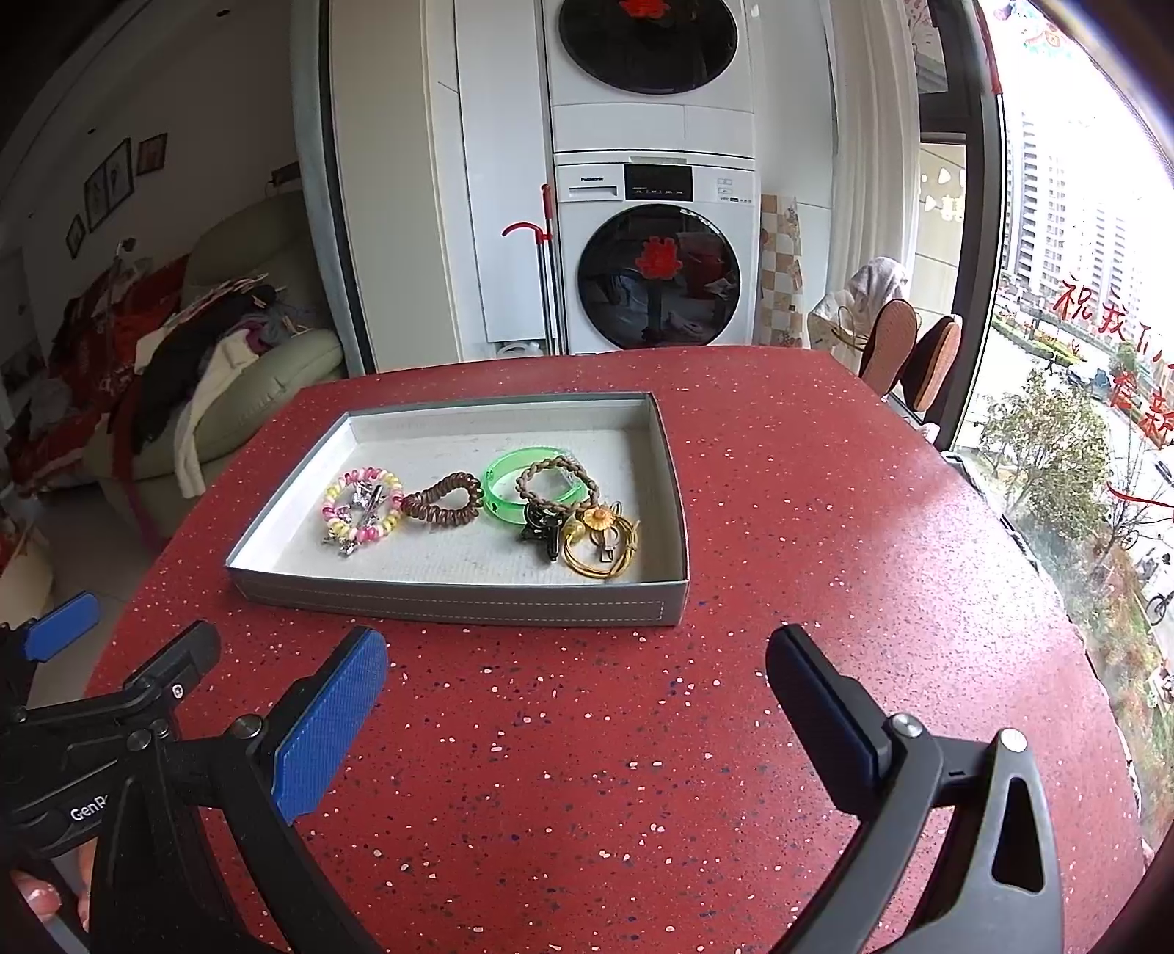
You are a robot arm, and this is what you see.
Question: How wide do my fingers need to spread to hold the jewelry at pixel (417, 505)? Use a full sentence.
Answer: Width-wise, the jewelry at pixel (417, 505) comes in at 4.8 centimeters.

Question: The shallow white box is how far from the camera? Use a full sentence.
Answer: The scene depth at the shallow white box is 21.5 centimeters.

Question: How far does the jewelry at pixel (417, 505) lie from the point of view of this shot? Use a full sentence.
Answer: Relative to the camera, the jewelry at pixel (417, 505) sits at a depth of 29.2 centimeters.

